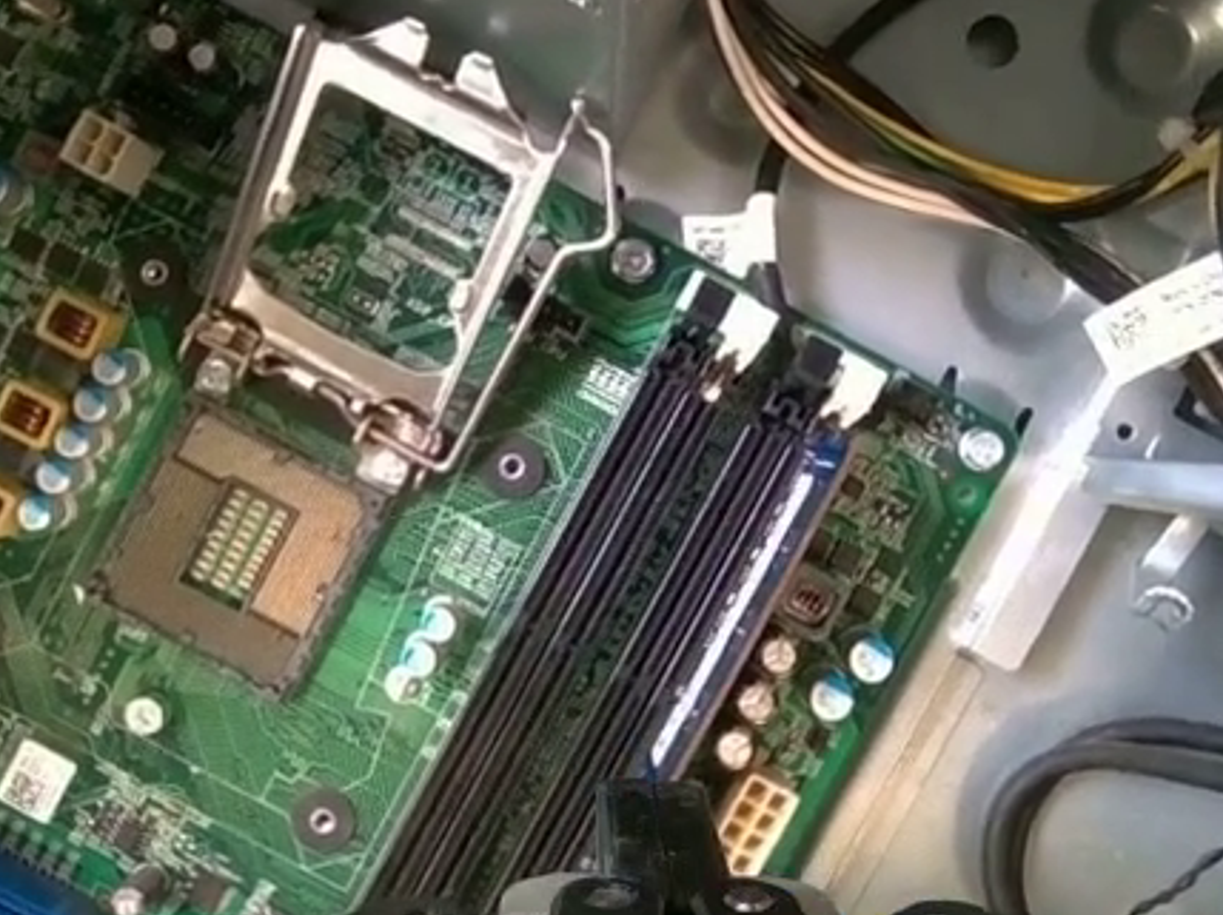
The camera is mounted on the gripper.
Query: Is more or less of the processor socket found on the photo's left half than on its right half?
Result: more
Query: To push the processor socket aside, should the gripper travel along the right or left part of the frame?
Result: left
